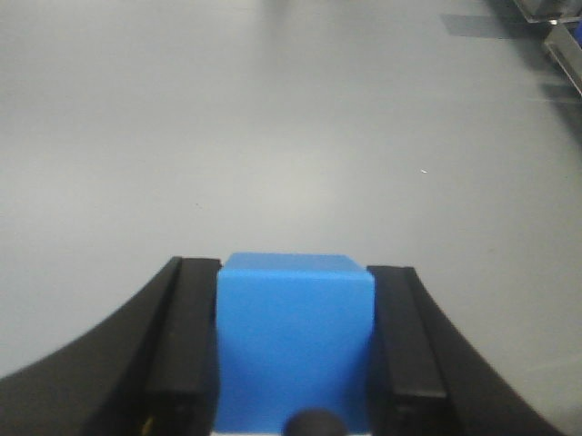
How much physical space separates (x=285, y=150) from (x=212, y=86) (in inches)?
13.26

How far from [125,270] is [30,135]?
50.5 cm

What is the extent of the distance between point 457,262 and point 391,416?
1266 mm

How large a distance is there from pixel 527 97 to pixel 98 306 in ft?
5.207

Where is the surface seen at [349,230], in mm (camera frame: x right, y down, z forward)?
(195, 89, 1254)

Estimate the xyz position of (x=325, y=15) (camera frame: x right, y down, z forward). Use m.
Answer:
(0.176, -0.716, 1.757)

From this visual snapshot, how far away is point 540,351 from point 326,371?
4.189 ft

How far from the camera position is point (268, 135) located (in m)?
1.398

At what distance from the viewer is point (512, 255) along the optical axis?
4.190ft

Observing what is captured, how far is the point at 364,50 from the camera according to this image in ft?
5.514

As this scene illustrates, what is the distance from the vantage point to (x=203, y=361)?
0.261 ft

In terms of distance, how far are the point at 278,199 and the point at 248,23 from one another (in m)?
0.767

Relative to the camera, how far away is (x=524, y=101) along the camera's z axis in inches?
64.50

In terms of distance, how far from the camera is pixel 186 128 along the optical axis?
136.6 centimetres

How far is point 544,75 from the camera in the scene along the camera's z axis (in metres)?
1.731

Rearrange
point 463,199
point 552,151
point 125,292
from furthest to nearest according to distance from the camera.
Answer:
point 552,151
point 463,199
point 125,292

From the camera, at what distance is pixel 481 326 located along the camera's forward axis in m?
1.150

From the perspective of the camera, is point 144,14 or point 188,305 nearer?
point 188,305

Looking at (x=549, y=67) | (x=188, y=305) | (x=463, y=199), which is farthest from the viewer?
(x=549, y=67)

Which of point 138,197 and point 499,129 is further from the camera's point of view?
point 499,129

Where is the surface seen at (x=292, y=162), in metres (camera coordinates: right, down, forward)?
(0.038, -0.111, 1.357)

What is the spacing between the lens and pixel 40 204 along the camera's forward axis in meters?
1.165

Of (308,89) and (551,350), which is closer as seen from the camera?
(551,350)
